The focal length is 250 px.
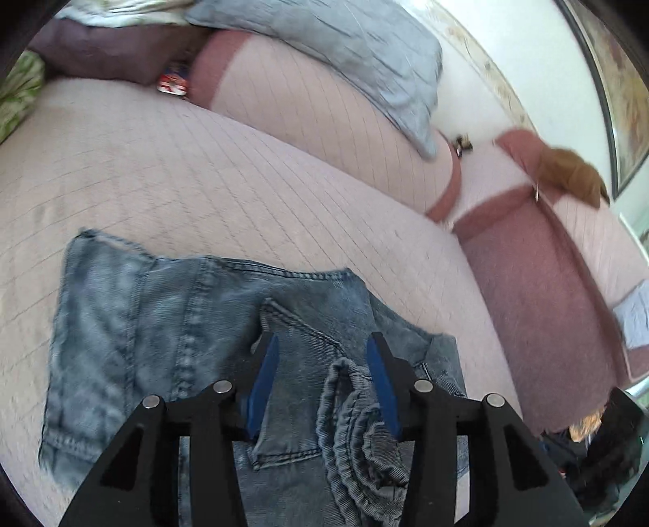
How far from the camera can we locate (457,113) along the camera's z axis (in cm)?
66.4

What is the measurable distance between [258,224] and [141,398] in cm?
21.4

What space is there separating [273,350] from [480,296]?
651mm

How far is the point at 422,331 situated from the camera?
0.320m

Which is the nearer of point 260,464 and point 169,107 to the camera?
point 260,464

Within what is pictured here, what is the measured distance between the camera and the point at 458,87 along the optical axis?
583 millimetres

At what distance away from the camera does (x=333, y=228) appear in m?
0.350

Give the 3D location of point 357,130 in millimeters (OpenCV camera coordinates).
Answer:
(72, -306, 469)

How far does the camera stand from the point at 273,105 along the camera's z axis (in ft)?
1.327

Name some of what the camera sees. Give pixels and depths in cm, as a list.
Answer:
- sofa [203, 174]: 26.4 cm
- jeans [195, 324]: 14.2 cm

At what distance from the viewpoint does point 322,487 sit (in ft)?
0.424

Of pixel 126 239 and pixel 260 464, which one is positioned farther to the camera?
pixel 126 239

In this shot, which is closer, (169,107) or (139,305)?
(139,305)

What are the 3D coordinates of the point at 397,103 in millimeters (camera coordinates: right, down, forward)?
(153, -354, 418)

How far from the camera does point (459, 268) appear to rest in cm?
58.6

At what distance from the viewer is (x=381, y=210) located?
49.1 centimetres

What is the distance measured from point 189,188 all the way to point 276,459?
10.63 inches

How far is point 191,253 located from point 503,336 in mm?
754
